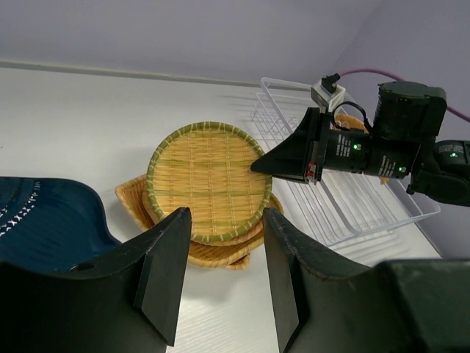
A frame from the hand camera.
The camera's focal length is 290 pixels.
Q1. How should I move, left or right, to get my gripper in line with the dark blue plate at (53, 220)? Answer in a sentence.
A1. I'm going with left.

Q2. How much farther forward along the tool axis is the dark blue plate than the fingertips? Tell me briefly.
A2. The dark blue plate: 0.112 metres.

